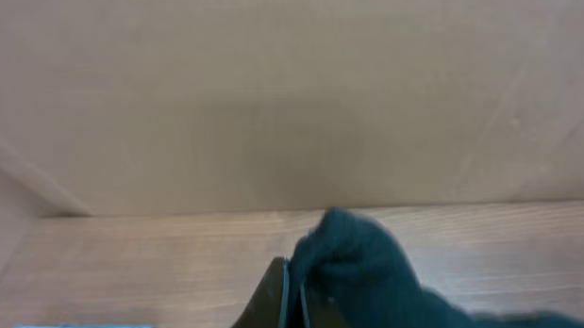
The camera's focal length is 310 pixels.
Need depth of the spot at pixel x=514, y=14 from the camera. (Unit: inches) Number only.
12.2

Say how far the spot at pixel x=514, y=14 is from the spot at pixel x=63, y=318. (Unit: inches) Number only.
29.2

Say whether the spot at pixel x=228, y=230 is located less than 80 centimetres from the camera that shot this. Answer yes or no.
Yes

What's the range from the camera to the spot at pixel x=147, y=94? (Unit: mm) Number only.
377

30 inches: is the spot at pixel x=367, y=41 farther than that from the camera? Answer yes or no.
No

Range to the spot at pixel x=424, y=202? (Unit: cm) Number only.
56.7

